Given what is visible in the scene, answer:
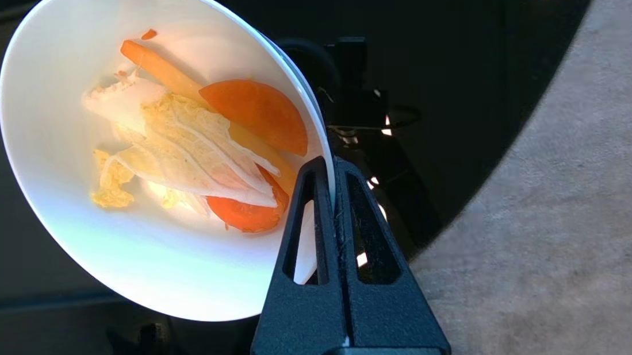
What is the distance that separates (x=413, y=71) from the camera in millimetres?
253

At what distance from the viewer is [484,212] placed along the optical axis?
73.7 cm

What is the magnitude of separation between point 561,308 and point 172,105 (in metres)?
0.915

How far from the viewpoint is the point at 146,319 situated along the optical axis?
0.331 metres

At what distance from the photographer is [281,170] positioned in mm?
155

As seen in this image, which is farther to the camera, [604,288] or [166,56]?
[604,288]

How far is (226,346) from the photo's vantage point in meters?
0.333

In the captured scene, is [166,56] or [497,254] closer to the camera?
[166,56]

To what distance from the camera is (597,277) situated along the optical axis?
761 millimetres

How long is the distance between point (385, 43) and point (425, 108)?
5.2cm

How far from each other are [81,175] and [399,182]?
20.4cm

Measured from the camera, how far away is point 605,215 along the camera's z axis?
718 millimetres

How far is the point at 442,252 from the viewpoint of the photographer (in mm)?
774

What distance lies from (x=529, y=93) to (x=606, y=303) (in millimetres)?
767

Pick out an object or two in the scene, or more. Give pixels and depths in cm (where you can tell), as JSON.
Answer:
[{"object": "scraps", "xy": [201, 146]}, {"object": "dish", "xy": [62, 192], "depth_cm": 14.4}]

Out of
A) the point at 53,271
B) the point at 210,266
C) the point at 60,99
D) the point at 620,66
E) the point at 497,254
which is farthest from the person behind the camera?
the point at 497,254

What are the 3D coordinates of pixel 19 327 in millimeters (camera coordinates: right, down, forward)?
(-291, 148, 344)

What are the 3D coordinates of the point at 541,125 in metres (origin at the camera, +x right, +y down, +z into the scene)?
(0.401, -0.093, 0.673)
